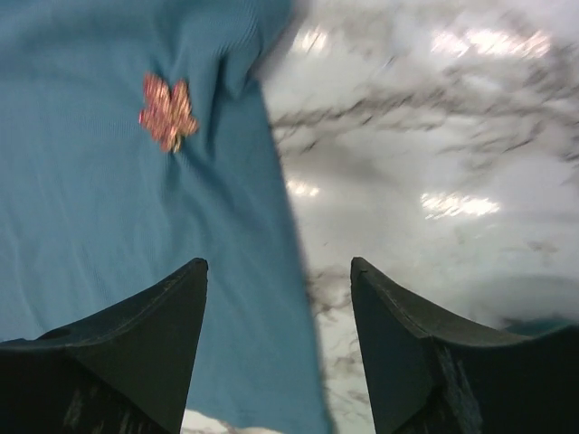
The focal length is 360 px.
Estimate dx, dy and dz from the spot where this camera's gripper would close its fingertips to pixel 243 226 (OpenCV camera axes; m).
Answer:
(-0.025, -0.015, 0.077)

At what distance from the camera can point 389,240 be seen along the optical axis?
207 mm

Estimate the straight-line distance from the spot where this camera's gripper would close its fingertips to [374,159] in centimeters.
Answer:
8.3

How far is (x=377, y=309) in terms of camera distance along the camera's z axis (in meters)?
0.101

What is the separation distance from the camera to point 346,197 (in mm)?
203

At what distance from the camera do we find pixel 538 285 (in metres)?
0.194

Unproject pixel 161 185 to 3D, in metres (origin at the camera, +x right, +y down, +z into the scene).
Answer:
(-0.084, -0.021, 0.229)

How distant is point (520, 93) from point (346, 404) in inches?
9.23

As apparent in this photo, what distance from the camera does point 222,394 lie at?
0.987 ft

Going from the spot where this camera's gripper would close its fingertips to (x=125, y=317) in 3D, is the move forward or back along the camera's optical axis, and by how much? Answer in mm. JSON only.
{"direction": "back", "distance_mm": 64}

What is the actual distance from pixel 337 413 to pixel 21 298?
300 millimetres

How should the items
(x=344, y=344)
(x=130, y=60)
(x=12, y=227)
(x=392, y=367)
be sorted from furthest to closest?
(x=12, y=227) → (x=344, y=344) → (x=130, y=60) → (x=392, y=367)

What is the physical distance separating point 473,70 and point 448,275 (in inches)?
4.34

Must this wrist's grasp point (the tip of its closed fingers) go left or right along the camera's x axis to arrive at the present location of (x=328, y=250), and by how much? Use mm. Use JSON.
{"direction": "right", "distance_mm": 29}

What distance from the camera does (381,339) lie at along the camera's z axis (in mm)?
97

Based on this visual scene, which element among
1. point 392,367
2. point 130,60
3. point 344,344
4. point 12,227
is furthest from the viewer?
point 12,227

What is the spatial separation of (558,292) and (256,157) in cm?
18.2

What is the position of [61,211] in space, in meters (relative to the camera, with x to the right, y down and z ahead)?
(-0.173, -0.006, 0.264)

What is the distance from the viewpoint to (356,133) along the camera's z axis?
188mm

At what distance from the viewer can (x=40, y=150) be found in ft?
0.809

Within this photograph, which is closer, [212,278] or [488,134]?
[488,134]

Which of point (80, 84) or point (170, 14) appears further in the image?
point (80, 84)

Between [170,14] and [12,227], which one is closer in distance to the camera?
[170,14]

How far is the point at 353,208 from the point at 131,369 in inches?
5.91

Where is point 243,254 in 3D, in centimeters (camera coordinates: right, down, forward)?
(-3.2, 2.4, 23.6)

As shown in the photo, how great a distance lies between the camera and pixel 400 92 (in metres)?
0.174

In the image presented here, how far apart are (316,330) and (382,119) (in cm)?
14.7
